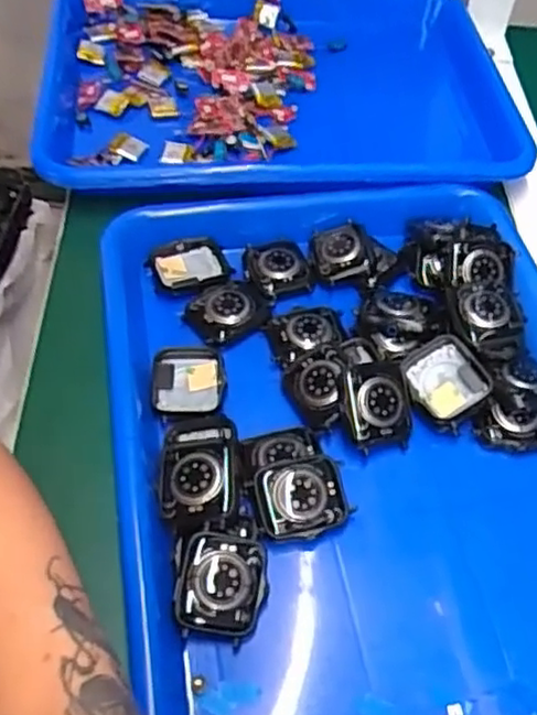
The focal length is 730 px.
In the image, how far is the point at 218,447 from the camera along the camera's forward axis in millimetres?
346

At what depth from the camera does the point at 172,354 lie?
1.302 feet

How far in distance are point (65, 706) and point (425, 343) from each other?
0.838 feet

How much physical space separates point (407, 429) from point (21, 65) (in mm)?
1144

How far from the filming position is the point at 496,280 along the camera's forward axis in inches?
16.24

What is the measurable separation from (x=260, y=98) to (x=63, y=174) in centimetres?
16.9

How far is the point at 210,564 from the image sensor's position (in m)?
0.31

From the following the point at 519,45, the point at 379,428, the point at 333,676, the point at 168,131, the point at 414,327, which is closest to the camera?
the point at 333,676

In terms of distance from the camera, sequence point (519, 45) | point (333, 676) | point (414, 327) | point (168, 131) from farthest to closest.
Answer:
point (519, 45)
point (168, 131)
point (414, 327)
point (333, 676)

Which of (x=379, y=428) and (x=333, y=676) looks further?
(x=379, y=428)

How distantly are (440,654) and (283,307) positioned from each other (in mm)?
207

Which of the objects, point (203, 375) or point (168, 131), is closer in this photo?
point (203, 375)

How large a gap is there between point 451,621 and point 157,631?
0.13m

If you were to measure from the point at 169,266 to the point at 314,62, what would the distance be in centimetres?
25.0

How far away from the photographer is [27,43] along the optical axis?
1212 millimetres

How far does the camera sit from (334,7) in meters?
0.61

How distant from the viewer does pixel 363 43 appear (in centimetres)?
62.2

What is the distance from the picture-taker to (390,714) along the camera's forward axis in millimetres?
294

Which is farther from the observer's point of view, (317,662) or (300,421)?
(300,421)

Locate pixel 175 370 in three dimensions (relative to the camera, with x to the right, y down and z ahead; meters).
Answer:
(-0.050, 0.007, 0.398)

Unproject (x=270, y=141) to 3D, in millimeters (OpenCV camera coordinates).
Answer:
(2, -150, 511)

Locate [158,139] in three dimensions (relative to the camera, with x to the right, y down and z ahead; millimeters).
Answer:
(-77, -153, 519)

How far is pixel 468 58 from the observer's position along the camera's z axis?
632 mm
